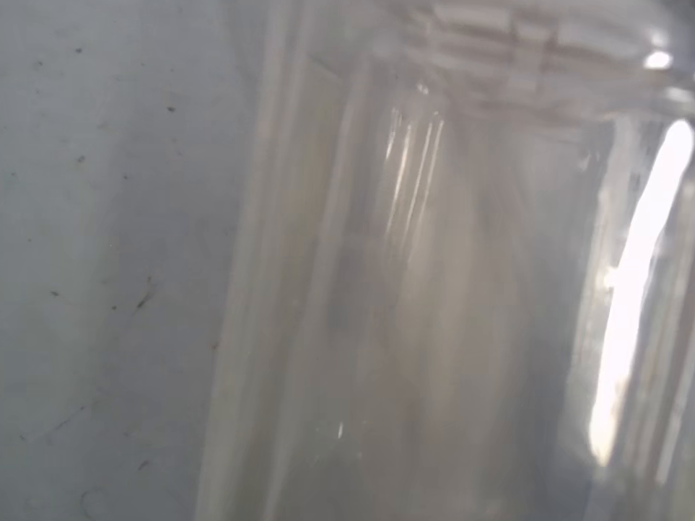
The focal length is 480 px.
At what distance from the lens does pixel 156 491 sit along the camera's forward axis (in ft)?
0.412

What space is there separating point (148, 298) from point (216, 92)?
4.6 cm

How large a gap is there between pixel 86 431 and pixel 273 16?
99 millimetres

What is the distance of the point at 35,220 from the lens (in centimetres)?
13.0

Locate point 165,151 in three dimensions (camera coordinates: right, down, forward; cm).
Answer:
(-3.9, -2.3, 12.1)

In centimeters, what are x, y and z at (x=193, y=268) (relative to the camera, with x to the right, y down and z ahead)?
(-3.3, 0.1, 12.1)

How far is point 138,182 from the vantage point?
0.123 m

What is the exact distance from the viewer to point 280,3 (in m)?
0.113

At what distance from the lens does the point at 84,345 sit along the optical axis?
5.06 inches

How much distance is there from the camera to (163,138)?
0.398 ft

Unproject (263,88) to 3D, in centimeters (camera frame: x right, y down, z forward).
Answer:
(-1.7, -3.6, 11.5)

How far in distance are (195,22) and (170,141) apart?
0.026 m

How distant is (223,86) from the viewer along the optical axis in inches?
4.62

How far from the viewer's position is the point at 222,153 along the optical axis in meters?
0.118

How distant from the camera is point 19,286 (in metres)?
0.132
